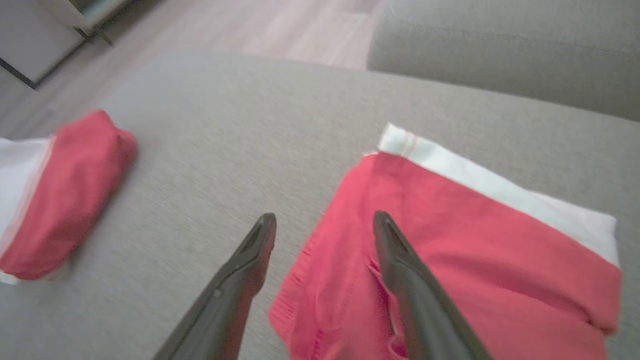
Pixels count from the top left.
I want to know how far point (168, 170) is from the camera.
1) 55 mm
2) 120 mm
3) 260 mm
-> 3
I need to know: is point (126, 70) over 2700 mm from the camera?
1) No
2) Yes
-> 1
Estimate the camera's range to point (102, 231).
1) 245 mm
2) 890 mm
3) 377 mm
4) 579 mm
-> 1
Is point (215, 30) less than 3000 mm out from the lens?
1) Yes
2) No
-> 1
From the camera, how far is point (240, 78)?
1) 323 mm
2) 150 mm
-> 1
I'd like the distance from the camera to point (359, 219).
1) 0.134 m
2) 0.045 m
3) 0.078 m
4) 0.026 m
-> 1
